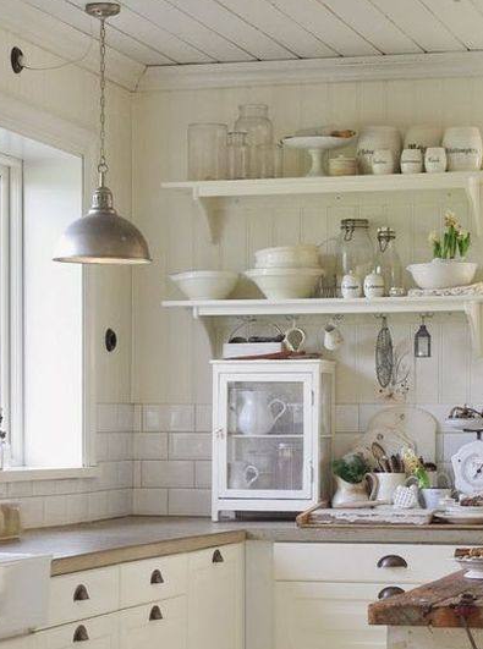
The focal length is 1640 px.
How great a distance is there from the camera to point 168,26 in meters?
5.61

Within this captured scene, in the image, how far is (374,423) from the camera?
6028 mm

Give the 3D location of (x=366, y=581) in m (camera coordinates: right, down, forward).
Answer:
(0.41, 0.85, 5.41)

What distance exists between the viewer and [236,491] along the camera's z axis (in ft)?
19.4

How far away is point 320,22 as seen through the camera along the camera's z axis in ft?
18.2

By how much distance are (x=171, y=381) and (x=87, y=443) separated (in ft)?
1.83

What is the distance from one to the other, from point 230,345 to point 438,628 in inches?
107

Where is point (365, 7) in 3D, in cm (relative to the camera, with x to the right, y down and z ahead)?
(40, -102, 535)

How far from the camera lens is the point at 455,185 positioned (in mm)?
5828

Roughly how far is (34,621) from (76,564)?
330mm

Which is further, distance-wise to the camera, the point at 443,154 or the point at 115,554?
the point at 443,154

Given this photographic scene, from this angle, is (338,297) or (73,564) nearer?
(73,564)

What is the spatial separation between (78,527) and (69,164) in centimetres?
130

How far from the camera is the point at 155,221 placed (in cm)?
634

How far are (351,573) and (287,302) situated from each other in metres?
1.06

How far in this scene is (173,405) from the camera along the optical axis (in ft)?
20.7

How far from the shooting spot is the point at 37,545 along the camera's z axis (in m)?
4.65

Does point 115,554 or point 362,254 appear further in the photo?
point 362,254

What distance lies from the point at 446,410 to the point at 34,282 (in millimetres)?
1559

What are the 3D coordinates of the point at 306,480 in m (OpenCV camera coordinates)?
(0.23, 0.56, 5.84)

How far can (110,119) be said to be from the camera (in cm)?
615
